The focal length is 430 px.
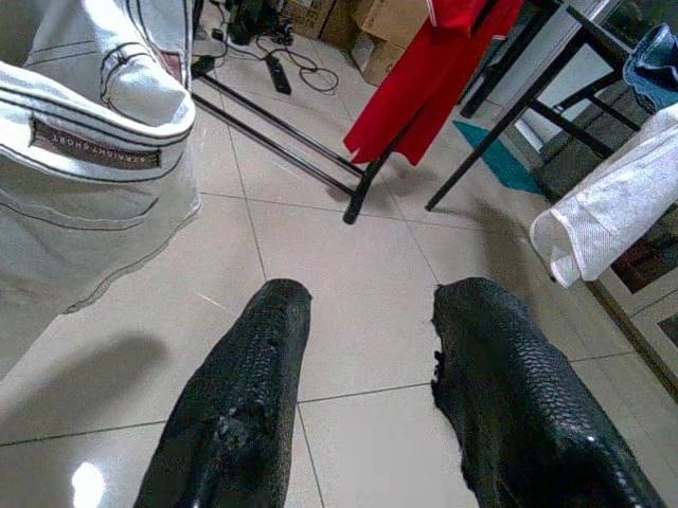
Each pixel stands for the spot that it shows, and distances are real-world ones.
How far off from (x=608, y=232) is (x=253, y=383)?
26.30 inches

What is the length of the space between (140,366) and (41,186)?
1.919 feet

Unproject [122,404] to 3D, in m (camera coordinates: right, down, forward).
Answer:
(-0.344, 0.246, 0.680)

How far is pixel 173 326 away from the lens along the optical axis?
799 mm

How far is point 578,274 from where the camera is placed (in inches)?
25.12

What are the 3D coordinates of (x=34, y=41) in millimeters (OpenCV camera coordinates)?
(-197, -136, 279)

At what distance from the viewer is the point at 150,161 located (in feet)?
0.787

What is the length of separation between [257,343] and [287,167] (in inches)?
49.31

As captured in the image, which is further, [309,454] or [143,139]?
[309,454]

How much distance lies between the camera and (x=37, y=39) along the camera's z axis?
26.6 centimetres

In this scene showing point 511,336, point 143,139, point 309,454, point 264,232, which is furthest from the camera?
point 264,232

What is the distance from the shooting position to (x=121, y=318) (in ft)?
2.507

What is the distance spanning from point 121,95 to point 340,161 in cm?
119.7

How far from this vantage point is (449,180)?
1.429m

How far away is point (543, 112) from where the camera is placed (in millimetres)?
1197

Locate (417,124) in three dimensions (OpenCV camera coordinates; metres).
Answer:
(0.233, -0.371, 1.260)

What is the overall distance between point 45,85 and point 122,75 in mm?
59

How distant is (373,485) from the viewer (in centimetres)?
78.6

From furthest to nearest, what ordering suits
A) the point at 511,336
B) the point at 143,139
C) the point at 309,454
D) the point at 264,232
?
the point at 264,232
the point at 309,454
the point at 143,139
the point at 511,336

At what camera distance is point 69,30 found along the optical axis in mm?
254

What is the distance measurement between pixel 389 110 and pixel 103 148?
0.949 m

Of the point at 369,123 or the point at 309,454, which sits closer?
the point at 309,454

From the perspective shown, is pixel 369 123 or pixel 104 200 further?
pixel 369 123
